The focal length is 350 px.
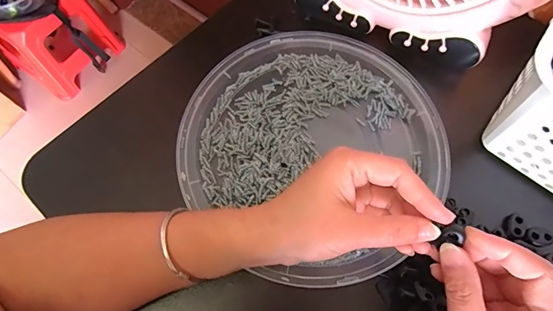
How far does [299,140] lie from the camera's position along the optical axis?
332mm

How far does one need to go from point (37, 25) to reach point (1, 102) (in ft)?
0.983

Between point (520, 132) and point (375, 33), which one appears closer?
point (520, 132)

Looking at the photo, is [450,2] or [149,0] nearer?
[450,2]

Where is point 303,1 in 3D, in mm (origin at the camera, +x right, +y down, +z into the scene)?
(31, -174, 399)

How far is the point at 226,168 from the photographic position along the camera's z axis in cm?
32.4

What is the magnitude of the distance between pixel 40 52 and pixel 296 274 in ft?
4.023

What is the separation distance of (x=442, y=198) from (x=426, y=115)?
0.272 ft

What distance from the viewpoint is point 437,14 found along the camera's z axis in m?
0.342

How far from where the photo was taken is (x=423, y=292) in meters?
0.275

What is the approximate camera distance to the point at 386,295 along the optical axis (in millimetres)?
287

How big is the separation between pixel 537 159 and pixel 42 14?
4.281ft

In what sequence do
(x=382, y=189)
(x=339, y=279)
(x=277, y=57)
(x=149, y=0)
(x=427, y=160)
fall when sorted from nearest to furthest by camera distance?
(x=382, y=189)
(x=339, y=279)
(x=427, y=160)
(x=277, y=57)
(x=149, y=0)

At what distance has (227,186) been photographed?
314 millimetres

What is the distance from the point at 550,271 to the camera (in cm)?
19.4

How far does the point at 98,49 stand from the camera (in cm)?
127.6

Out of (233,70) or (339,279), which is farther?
(233,70)

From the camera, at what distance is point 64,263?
24.4cm

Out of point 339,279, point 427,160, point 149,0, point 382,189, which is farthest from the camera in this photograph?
point 149,0

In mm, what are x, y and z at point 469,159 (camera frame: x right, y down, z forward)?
(194, 4, 355)

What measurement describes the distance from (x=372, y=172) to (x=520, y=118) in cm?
14.9

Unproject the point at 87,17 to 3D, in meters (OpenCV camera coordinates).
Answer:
(-0.626, -0.459, 1.173)

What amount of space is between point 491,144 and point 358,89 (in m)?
0.131
